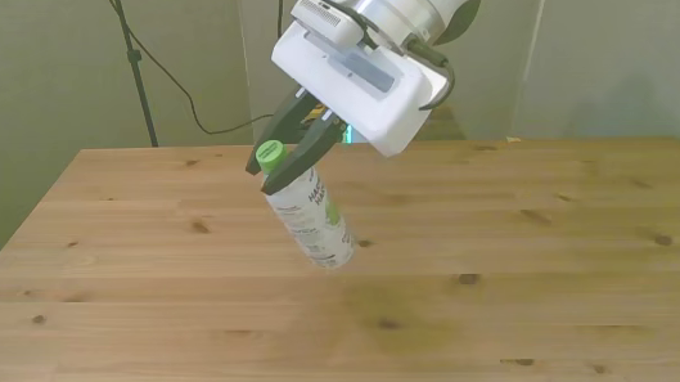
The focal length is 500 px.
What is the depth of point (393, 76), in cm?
43.0
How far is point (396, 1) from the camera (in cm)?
43.8
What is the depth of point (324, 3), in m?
0.506
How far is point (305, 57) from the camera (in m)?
0.512
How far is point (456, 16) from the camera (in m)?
0.553
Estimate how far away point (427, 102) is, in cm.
41.6
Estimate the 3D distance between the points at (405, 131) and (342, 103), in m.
0.066
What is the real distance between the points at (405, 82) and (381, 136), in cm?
5.0
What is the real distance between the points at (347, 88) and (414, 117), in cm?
7.1
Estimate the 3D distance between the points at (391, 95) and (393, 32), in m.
0.062
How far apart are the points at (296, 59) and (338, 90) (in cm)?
8.0
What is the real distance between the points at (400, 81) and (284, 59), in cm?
15.5
